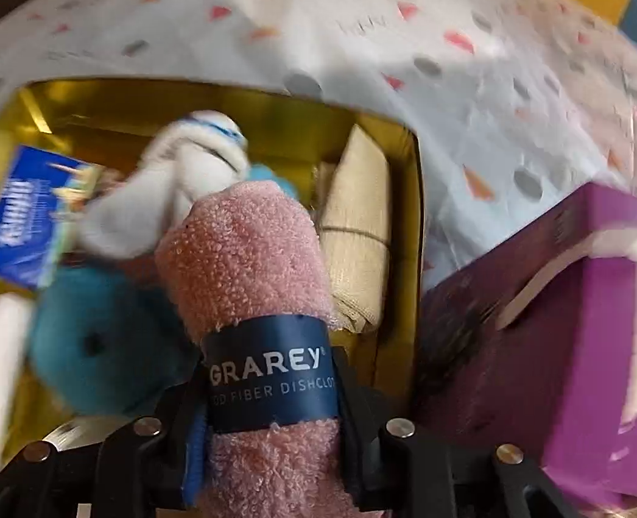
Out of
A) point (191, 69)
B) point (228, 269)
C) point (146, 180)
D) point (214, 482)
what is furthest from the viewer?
point (191, 69)

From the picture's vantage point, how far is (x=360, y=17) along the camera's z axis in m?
0.313

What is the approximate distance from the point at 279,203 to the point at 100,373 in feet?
0.291

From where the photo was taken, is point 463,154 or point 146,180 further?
point 463,154

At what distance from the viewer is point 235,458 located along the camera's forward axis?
8.2 centimetres

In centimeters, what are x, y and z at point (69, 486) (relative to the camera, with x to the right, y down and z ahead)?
(-5.3, 5.1, 5.7)

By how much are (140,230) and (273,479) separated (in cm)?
9.4

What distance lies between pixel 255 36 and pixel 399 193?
20.3cm

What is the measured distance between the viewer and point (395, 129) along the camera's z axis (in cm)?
19.6

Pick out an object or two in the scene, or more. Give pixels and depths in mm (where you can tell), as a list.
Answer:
- tray (403, 135): 196 mm
- rolled pink dishcloth (257, 269): 102 mm
- purple box (604, 348)

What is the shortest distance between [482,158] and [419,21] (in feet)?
0.598

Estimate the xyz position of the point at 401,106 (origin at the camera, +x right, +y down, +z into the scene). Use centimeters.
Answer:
(6.8, -11.8, 27.3)

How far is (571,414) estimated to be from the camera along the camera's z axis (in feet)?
0.225

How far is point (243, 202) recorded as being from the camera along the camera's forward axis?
0.351 ft

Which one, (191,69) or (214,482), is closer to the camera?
(214,482)

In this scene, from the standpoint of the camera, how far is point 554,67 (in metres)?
0.430

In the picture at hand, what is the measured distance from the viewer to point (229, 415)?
8.8cm

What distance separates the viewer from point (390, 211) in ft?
0.658
